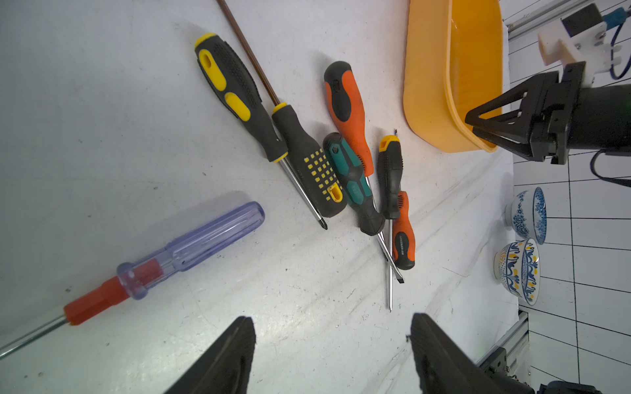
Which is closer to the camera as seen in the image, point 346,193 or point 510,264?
point 346,193

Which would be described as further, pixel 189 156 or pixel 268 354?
pixel 268 354

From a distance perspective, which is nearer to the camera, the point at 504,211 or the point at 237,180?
the point at 237,180

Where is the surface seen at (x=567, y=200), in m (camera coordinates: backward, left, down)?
(-0.530, -0.585, 0.008)

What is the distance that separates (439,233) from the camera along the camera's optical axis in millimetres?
335

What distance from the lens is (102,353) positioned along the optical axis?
0.118 metres

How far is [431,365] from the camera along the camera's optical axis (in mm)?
75

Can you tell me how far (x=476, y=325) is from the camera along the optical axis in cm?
40.1

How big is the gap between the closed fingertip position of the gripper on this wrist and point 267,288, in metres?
0.091

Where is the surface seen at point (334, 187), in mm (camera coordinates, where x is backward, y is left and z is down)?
(-181, -9, -7)

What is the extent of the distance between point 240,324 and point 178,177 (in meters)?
0.099

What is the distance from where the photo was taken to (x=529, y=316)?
1.908 ft

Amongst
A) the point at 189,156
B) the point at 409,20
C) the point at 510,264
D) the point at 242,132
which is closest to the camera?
the point at 189,156

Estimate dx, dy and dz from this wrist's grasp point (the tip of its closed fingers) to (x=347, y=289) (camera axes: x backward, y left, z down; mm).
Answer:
(-127, -24, 36)

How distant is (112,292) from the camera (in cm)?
11.0

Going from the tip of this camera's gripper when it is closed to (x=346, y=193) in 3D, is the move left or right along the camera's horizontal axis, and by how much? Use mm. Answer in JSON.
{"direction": "right", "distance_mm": 21}

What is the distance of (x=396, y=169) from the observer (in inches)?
9.31

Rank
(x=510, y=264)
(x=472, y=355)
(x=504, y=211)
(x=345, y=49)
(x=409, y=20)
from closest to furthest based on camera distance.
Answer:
(x=345, y=49), (x=409, y=20), (x=472, y=355), (x=510, y=264), (x=504, y=211)

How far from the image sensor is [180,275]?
0.140 m

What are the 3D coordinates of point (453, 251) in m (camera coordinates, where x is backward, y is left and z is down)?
(-0.360, -0.210, 0.084)

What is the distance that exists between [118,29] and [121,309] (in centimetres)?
14.9

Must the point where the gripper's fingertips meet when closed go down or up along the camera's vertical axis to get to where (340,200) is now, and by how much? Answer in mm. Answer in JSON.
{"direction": "up", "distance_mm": 48}

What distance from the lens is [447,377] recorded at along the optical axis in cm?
6.4

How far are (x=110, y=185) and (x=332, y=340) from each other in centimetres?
20.3

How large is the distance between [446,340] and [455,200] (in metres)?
0.349

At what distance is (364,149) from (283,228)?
0.339 feet

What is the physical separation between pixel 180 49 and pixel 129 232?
0.369 feet
